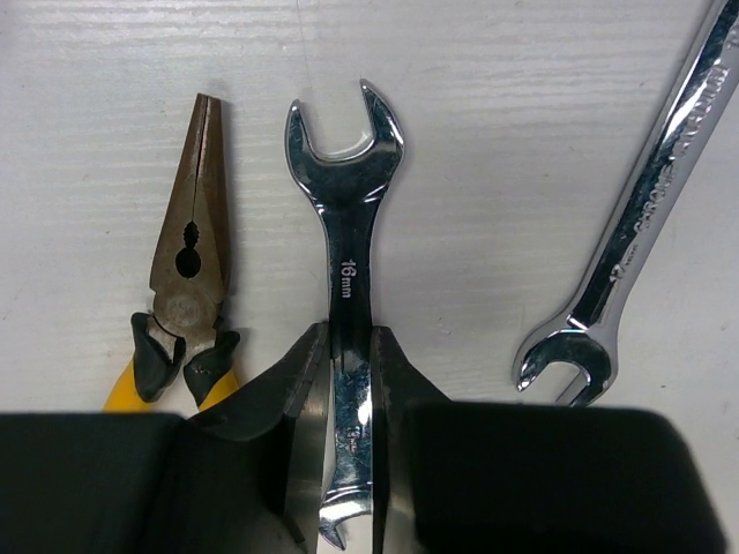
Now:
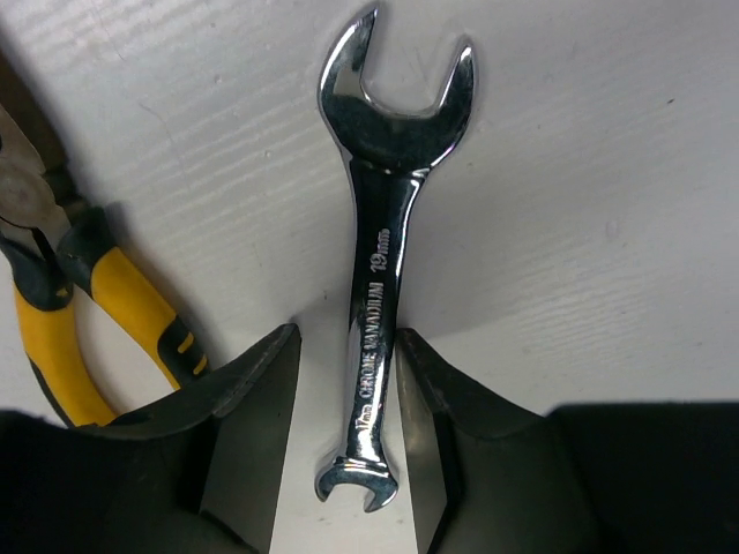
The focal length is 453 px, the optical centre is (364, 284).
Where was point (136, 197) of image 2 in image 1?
[268, 332]
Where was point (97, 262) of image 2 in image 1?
[219, 379]
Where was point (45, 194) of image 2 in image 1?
[209, 317]
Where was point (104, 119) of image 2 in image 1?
[277, 272]
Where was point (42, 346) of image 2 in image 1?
hidden
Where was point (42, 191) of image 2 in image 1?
[207, 314]
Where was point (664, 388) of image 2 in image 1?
out of view
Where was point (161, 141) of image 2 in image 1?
[312, 301]
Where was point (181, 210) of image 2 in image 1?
hidden
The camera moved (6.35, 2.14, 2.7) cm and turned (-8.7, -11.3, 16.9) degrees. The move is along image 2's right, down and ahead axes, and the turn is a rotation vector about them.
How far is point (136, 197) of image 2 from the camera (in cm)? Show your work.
In image 1: (268, 332)
Lens distortion: small
Corrected for the turn = (268, 332) rotated by (8.7, 11.3, -16.9) degrees = (366, 276)
Shift in x = 366 - 136 = 230 px
Pixels from centre = 366 - 364 = 2 px
Depth = (focal length * move right - pixels from centre * move ahead) / shift = (453 * 6.35 - 2 * 2.7) / 230 = (2876.55 - 5.4) / 230 = 2871.15 / 230 = 12.5 cm
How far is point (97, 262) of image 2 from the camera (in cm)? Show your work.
In image 1: (219, 379)
Lens distortion: small
Corrected for the turn = (219, 379) rotated by (8.7, 11.3, -16.9) degrees = (336, 330)
Shift in x = 336 - 97 = 239 px
Pixels from centre = 336 - 364 = -28 px
Depth = (focal length * move right - pixels from centre * move ahead) / shift = (453 * 6.35 - (-28) * 2.7) / 239 = (2876.55 - (-75.6)) / 239 = 2952.15 / 239 = 12.4 cm
